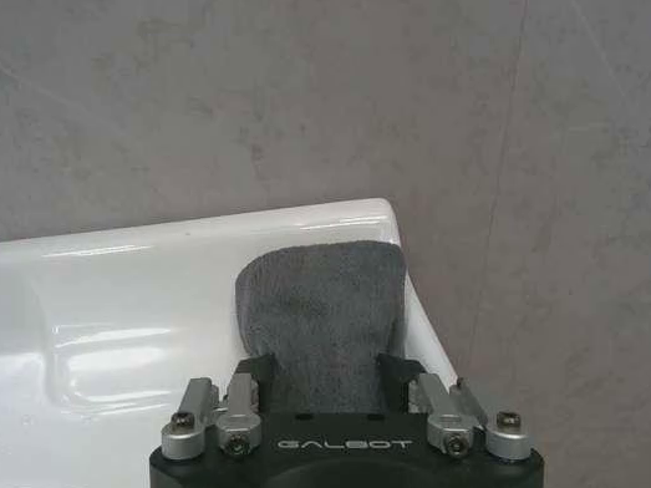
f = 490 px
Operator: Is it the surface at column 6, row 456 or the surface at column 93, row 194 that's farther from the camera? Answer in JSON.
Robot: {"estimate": "surface at column 93, row 194"}
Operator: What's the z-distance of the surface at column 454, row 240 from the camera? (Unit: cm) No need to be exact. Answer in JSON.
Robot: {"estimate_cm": 35}
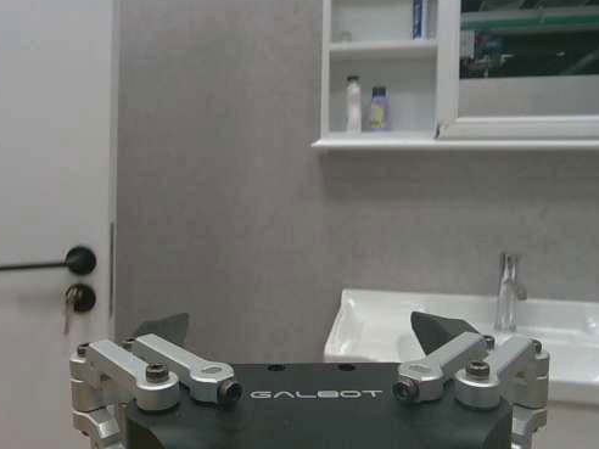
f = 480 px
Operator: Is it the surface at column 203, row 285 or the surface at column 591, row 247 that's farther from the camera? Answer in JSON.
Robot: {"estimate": "surface at column 203, row 285"}
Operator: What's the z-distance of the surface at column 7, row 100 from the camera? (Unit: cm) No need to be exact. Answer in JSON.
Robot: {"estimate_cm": 78}
